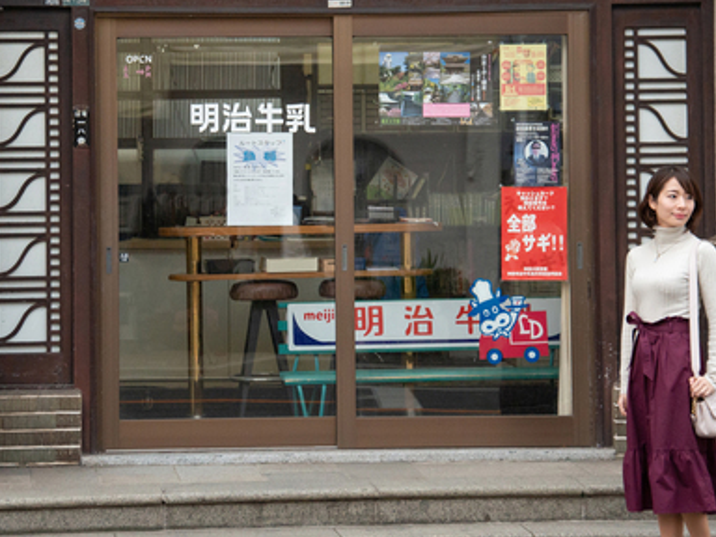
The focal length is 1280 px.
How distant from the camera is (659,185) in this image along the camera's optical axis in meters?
5.82

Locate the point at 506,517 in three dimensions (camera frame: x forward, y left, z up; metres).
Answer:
(6.80, -0.77, -1.29)

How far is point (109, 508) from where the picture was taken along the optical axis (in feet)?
21.4

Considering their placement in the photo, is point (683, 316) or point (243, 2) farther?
point (243, 2)

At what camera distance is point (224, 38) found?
7596 mm

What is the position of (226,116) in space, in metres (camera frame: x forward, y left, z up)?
(7.64, 0.79, 0.91)

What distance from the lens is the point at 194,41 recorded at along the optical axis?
7573mm

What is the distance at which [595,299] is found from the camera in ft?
25.7

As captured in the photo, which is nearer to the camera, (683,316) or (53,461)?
(683,316)

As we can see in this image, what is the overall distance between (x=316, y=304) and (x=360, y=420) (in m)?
0.74

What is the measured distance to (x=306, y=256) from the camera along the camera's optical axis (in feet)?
25.4

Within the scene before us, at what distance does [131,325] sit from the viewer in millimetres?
7641

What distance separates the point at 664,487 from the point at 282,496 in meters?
1.94

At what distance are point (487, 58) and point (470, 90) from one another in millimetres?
215

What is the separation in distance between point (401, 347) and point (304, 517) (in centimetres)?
152

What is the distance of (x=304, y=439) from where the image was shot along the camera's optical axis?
7.77 metres

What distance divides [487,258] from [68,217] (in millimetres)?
2529

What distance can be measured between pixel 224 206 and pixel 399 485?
2.02 metres

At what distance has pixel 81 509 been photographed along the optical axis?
6.49m

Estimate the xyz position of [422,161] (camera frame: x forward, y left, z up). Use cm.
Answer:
(776, -39, 65)
